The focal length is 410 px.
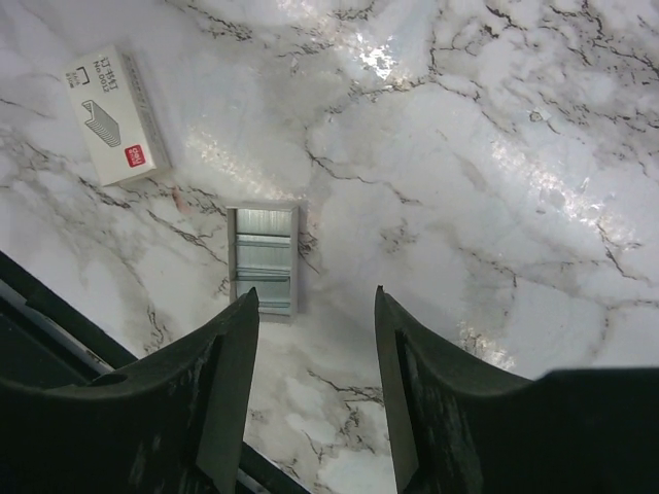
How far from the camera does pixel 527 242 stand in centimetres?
17.0

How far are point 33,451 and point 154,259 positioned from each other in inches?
6.88

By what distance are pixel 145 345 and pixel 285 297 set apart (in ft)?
0.286

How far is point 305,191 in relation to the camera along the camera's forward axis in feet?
0.601

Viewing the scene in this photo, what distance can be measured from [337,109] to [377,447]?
16.6 centimetres

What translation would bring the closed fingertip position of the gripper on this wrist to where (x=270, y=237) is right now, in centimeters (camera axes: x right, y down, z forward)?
(-2.3, -2.5, 4.2)

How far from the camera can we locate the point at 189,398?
0.077m

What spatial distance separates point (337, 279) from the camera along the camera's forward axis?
7.47 inches

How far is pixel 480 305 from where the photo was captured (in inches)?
7.09

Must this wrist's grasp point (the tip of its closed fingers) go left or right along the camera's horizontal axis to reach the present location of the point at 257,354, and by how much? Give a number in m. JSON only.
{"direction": "left", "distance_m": 0.032}

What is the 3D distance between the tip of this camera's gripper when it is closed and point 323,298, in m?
0.044

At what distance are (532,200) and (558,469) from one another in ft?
0.496

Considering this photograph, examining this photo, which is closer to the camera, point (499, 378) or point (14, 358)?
point (499, 378)

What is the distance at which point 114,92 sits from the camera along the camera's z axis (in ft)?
0.568

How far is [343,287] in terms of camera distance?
0.190 metres

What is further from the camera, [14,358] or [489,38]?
[14,358]

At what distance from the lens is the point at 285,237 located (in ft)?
0.622

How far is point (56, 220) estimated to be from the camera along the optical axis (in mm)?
212

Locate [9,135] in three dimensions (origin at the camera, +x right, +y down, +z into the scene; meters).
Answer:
(-0.165, -0.058, 0.205)

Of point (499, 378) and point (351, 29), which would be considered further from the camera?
point (351, 29)

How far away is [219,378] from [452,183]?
0.122 meters

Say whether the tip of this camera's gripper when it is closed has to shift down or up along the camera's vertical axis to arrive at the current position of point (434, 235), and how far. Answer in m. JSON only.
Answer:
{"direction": "up", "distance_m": 0.026}

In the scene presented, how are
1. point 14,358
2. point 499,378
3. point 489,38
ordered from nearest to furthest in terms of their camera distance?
1. point 499,378
2. point 489,38
3. point 14,358

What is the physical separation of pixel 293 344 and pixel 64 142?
0.502 ft

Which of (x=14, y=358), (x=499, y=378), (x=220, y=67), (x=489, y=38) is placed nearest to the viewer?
(x=499, y=378)

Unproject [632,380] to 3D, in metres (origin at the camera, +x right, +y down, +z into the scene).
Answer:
(0.025, 0.011, 0.033)

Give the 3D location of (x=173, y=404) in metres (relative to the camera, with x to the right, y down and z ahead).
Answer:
(-0.027, 0.027, 0.069)
